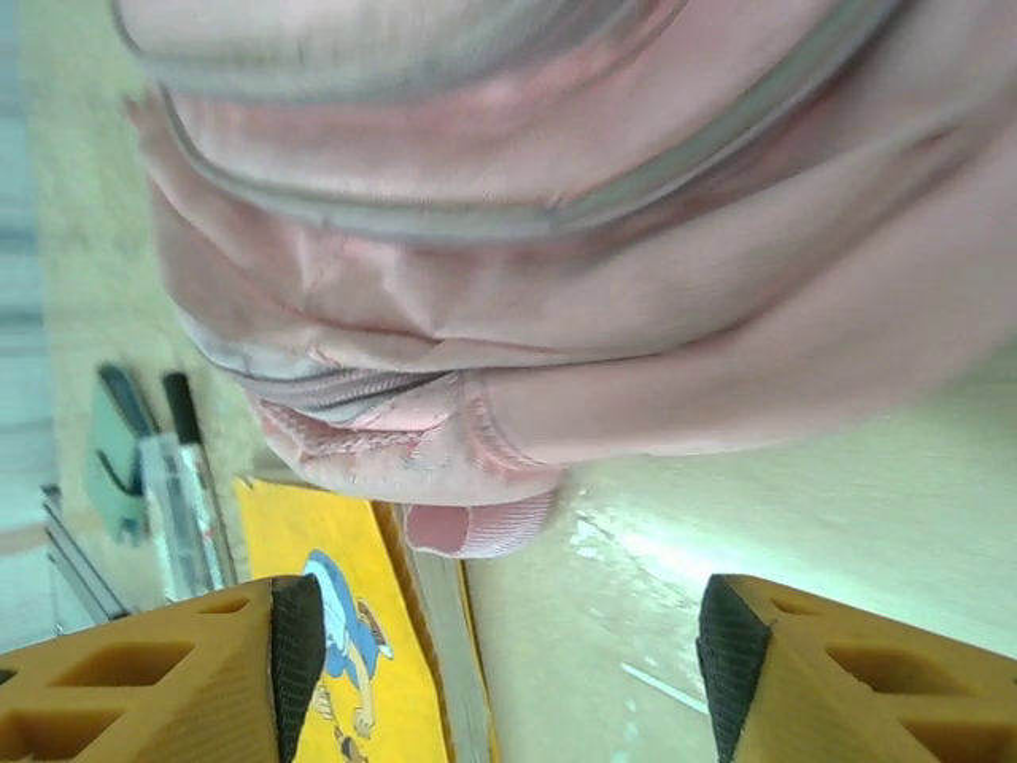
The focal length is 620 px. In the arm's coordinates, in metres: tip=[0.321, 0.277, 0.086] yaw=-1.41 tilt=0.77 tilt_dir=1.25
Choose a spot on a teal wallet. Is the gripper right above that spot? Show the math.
Teal wallet: at (121, 420)
Where the gripper would land: (714, 498)
Error right in the picture: about -0.370 m
Error up in the picture: about -0.025 m (measured parallel to the ground, though from here the point appears above the landing spot)
Picture right, in the arm's axes = (cos(yaw), sin(yaw)) = (cos(-1.41), sin(-1.41)) = (0.160, -0.987)
Picture up, in the arm's axes = (-sin(yaw), cos(yaw)) = (0.987, 0.160)
Move = error right * picture right + error up * picture up = -0.370 * (0.160, -0.987) + (-0.025) * (0.987, 0.160) = (-0.084, 0.361) m
Target = tip + move = (0.321, 0.277) + (-0.084, 0.361) = (0.237, 0.638) m
Distance to move = sqrt((-0.084)^2 + 0.361^2) = 0.371 m
Lined up (within 0.02 m)? 0.371 >= 0.02, so no
